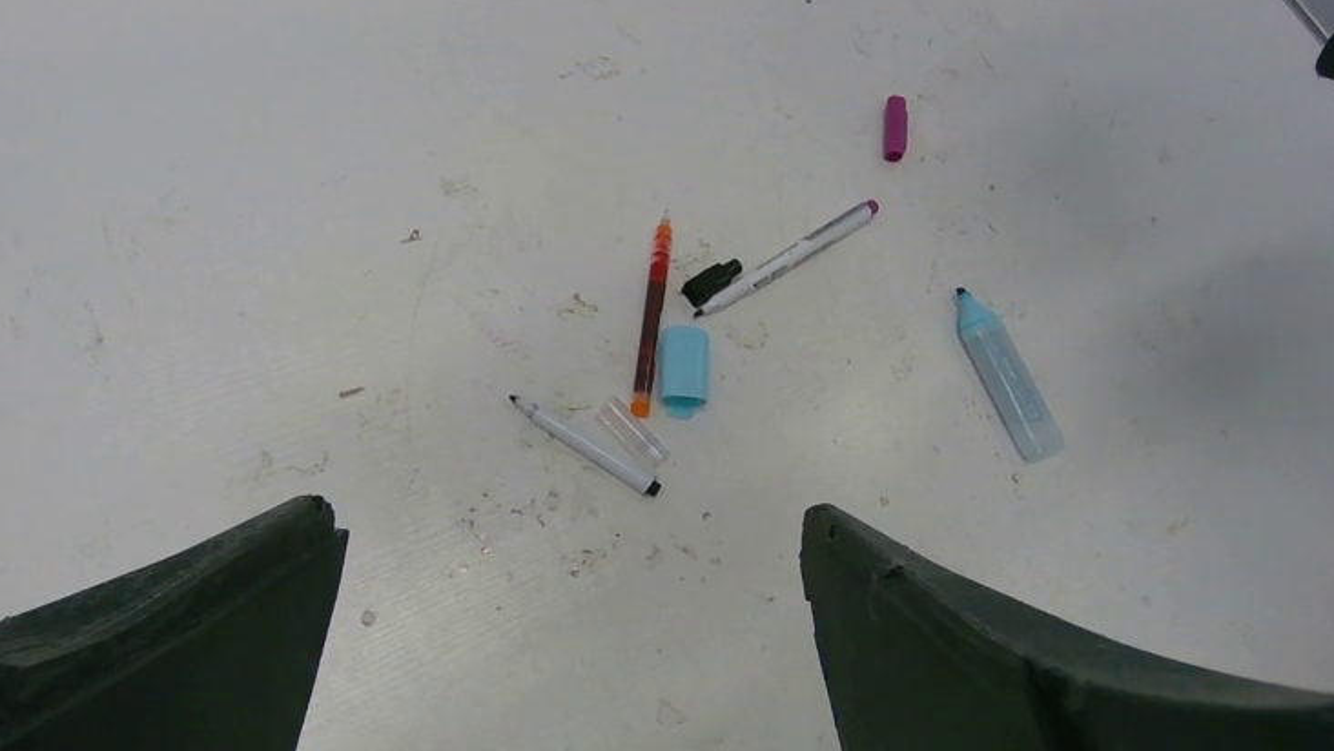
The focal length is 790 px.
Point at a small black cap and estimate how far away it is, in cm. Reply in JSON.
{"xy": [711, 281], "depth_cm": 42.2}
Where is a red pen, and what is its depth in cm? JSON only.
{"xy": [651, 316], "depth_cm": 41.4}
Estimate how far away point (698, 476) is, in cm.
39.5
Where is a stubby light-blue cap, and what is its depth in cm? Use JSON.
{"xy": [682, 370], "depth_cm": 39.6}
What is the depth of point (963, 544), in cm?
40.1
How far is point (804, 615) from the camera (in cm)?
37.9
